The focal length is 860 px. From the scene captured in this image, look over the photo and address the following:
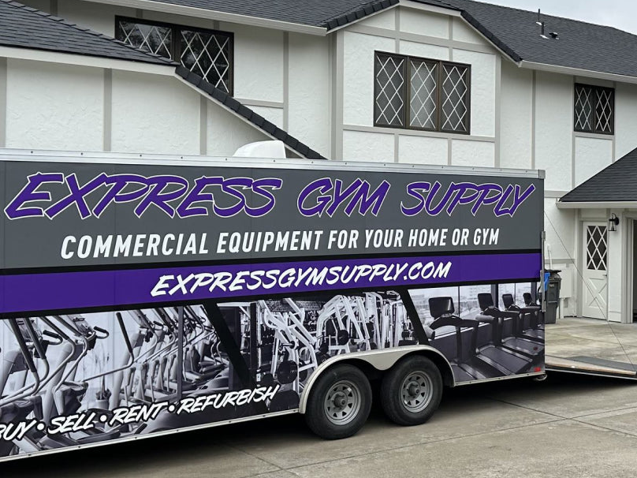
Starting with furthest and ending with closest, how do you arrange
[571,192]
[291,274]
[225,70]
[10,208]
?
[571,192], [225,70], [291,274], [10,208]

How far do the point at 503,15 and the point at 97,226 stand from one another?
57.2ft

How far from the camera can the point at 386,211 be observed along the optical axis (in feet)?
30.1

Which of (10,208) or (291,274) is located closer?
(10,208)

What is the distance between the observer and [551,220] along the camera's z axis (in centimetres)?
1964

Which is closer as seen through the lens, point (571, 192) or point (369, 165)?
point (369, 165)

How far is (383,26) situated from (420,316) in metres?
8.35

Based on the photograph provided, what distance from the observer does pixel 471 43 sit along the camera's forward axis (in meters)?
17.4

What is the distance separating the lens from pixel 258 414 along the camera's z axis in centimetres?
827

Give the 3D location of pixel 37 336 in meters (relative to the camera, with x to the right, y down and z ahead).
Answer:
(-2.32, 0.80, 6.99)

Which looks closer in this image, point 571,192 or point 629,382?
point 629,382

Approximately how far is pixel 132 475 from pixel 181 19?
9139mm

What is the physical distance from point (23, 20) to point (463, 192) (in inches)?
250

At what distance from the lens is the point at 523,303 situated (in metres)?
10.4

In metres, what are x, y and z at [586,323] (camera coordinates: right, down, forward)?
(5.76, 1.81, 18.75)

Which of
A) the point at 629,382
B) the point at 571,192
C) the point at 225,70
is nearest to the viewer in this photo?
the point at 629,382

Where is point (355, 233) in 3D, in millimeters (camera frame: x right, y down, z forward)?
(377, -60, 8917)

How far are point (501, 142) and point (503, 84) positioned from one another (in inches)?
51.3

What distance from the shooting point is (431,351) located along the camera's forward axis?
31.1 ft

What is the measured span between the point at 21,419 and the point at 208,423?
1.77 m

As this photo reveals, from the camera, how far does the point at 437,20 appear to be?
16.9 metres

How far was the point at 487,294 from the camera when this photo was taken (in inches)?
394

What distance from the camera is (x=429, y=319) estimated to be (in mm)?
9487
